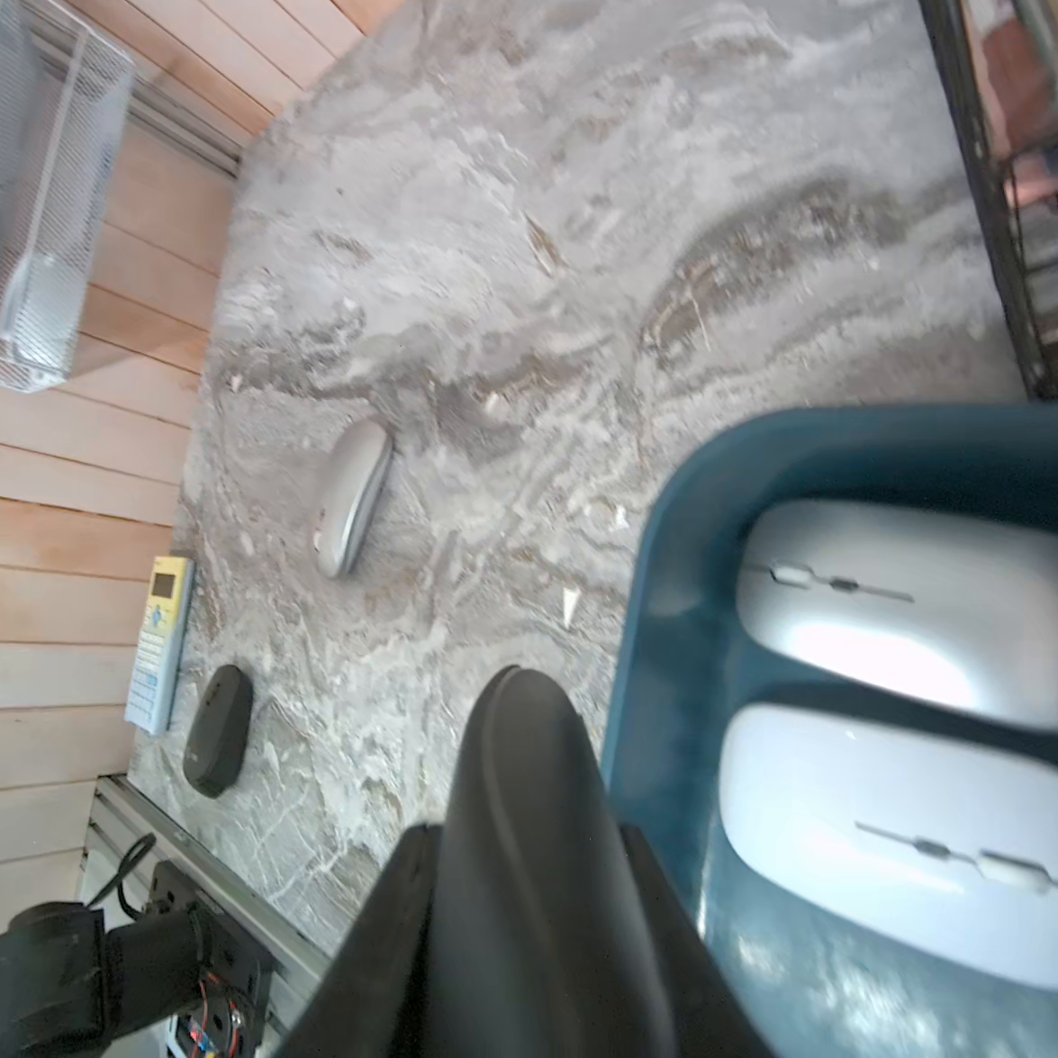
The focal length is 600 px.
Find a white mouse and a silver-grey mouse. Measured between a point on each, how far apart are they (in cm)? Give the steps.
White mouse: pixel (936, 838), depth ≈ 17.6 cm
Silver-grey mouse: pixel (979, 617), depth ≈ 18.1 cm
Difference in the image plane ≈ 6.2 cm
Depth difference = 18.1 − 17.6 = 0.5 cm
Distance = √(difference in the image plane² + depth difference²) = √(6.2² + 0.5²) = 6.2 cm
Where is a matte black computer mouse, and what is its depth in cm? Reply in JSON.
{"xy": [222, 714], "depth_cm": 48.4}
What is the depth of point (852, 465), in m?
0.198
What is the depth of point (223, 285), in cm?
69.2
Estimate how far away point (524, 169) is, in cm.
38.6
